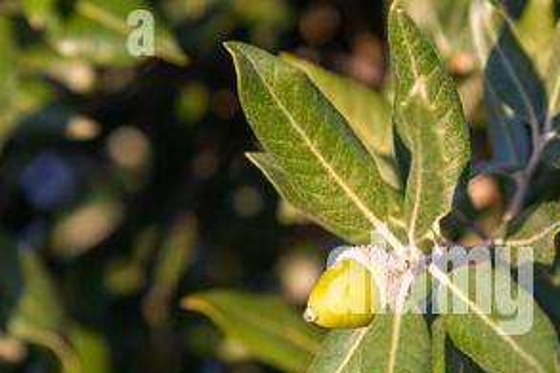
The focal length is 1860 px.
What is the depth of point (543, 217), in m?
0.369
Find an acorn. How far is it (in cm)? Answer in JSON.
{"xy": [348, 291], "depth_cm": 35.8}
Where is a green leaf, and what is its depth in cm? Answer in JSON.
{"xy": [312, 148], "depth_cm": 36.2}
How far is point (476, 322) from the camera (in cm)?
36.2
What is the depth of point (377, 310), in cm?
36.6
